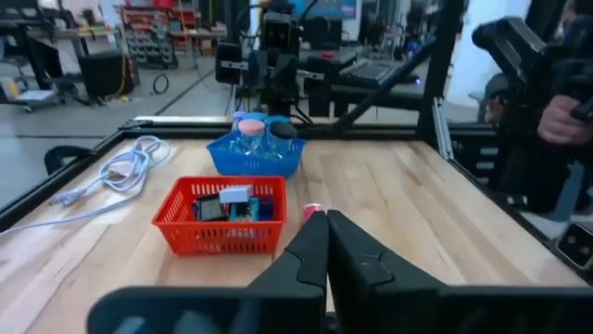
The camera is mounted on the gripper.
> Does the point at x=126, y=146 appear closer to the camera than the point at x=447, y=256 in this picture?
No
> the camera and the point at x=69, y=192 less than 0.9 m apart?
Yes
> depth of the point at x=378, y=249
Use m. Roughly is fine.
0.07
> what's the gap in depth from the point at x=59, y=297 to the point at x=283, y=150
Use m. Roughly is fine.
0.20
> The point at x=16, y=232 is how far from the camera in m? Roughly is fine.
0.40
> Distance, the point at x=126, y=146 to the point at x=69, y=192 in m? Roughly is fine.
0.22
